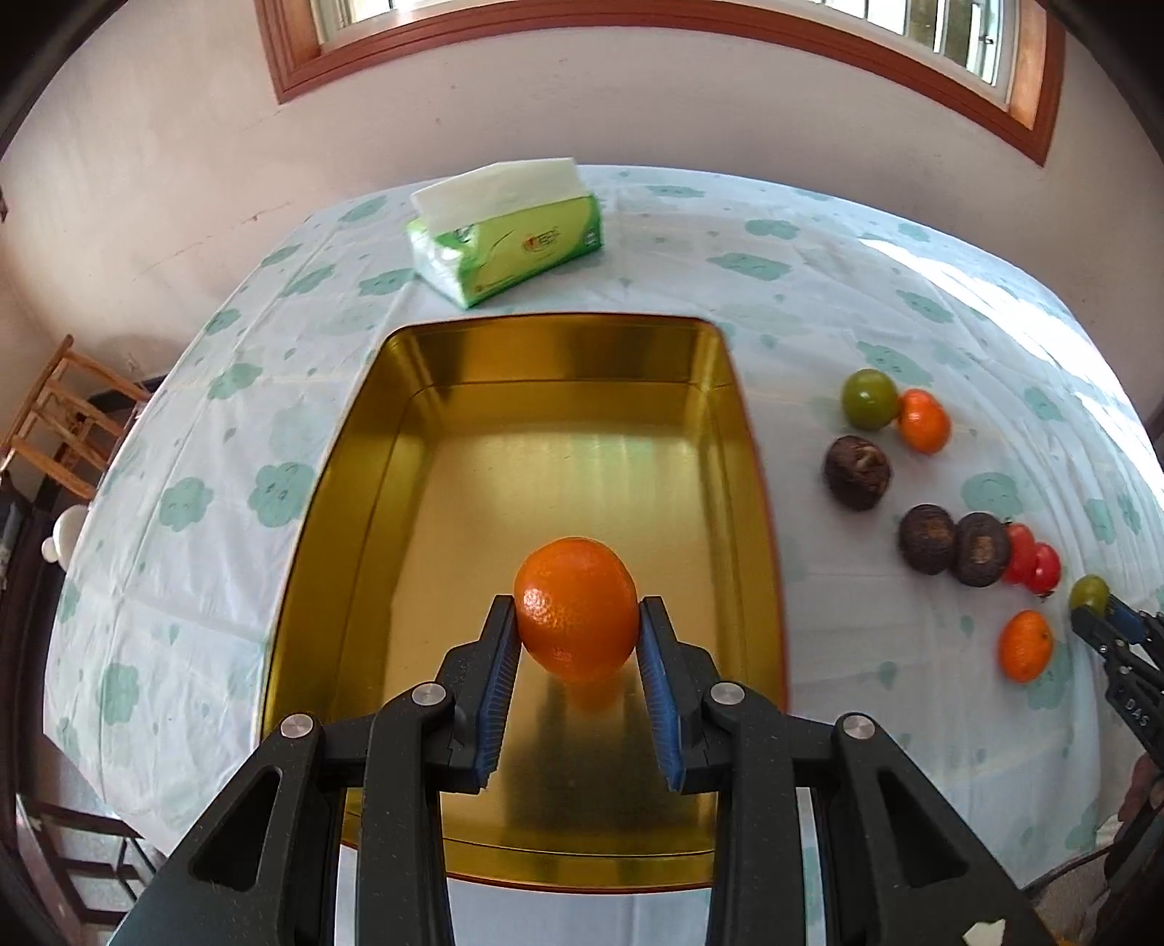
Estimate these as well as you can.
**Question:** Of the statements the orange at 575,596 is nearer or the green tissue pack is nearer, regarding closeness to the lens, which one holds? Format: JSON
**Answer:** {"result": "the orange is nearer"}

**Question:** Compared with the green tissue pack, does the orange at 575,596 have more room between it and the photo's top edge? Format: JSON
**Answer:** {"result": "yes"}

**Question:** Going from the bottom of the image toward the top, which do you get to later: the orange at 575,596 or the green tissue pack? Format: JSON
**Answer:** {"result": "the green tissue pack"}

